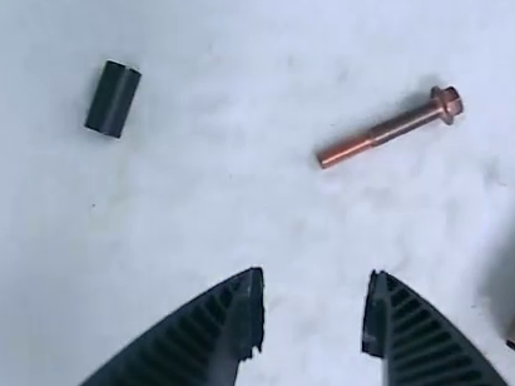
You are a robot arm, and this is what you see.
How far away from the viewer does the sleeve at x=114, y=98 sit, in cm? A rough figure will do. Around 26 cm.
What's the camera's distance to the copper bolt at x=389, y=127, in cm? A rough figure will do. Roughly 26 cm from the viewpoint.
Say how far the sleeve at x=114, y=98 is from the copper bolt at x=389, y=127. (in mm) I get 128 mm.
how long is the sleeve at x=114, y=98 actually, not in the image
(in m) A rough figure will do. Probably 0.03 m.
